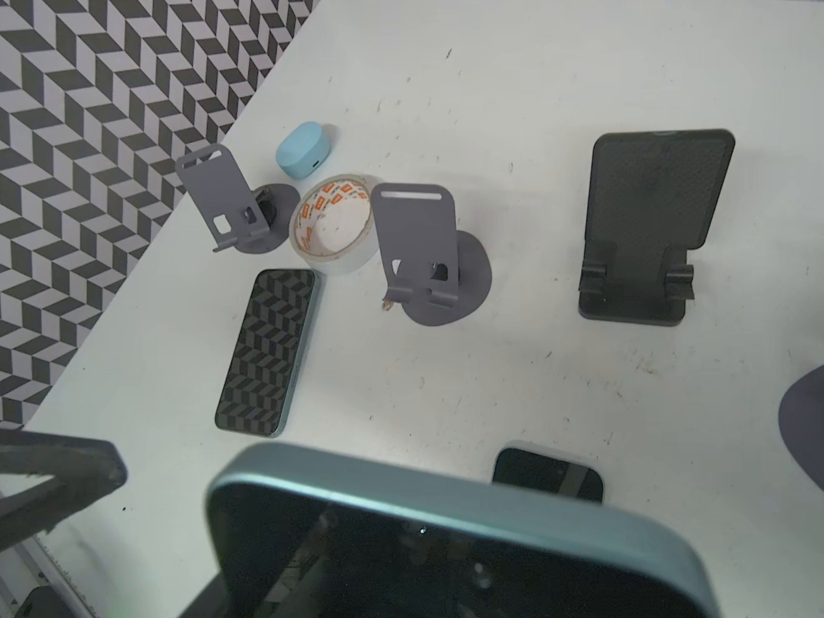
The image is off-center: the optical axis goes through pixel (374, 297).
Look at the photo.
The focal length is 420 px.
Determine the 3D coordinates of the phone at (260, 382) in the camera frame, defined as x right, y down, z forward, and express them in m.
-0.138, 0.049, 0.366
